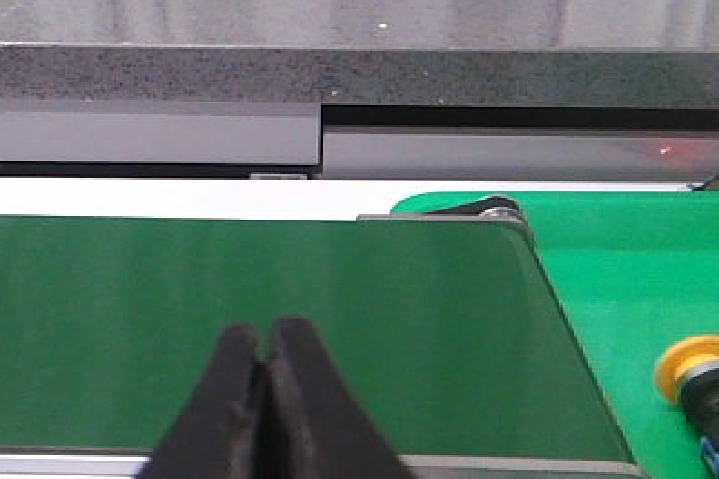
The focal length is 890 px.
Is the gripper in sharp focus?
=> No, it's blurry.
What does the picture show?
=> A dark gripper is over a green conveyor belt, with a bright green surface and a yellow and black object to the right and a speckled grey slab behind.
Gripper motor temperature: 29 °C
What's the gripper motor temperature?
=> The gripper motor is at 29 °C.
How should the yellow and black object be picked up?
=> Grip it gently around its dark body.
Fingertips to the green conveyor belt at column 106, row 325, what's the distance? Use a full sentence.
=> The distance from the fingertips to the green conveyor belt at column 106, row 325 is 23.1 cm.
